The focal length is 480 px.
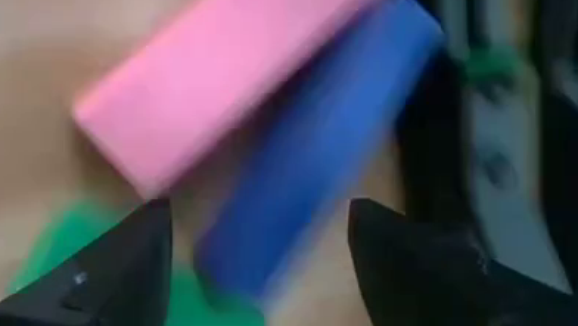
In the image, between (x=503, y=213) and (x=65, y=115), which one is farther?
(x=503, y=213)

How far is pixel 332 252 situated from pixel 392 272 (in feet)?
0.19

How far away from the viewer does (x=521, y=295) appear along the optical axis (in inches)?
2.82

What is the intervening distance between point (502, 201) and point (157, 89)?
0.09 meters

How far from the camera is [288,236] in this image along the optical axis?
10.9 cm

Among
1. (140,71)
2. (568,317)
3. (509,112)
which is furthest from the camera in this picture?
(509,112)

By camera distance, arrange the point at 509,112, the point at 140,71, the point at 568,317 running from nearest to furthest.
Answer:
the point at 568,317, the point at 140,71, the point at 509,112

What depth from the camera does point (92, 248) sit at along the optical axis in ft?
0.25

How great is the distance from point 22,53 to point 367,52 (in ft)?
0.25

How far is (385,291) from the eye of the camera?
0.307 feet

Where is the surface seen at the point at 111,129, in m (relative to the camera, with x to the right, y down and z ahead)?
(-0.037, -0.007, 0.095)

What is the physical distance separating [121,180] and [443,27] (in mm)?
86

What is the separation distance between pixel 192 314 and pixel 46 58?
7.1 centimetres

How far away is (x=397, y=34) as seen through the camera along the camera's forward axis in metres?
0.11

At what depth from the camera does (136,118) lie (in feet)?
0.32

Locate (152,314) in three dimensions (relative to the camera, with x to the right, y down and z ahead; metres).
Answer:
(-0.024, 0.027, 0.085)

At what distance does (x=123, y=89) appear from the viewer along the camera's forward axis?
9.4 cm

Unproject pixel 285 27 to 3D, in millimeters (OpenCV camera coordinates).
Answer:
(-1, -31, 108)

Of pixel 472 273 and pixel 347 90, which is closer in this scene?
pixel 472 273

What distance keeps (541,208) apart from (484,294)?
3.58 inches

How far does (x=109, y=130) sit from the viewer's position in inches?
3.75

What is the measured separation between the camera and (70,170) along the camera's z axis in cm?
10.7
